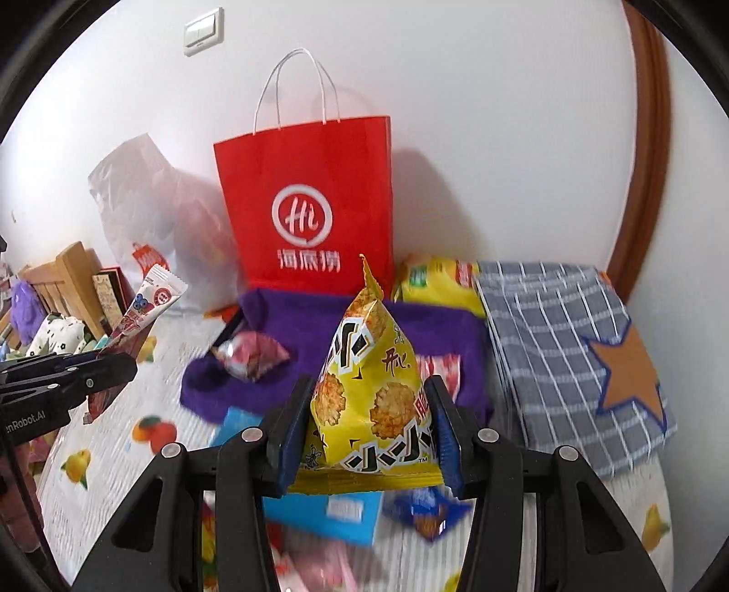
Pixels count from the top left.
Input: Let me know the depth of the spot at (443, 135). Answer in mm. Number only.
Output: 354
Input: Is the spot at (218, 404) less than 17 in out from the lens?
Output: yes
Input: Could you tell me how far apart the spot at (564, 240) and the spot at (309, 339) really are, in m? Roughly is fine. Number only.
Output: 0.48
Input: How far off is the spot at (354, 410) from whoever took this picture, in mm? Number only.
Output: 78
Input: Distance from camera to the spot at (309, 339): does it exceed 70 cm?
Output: no
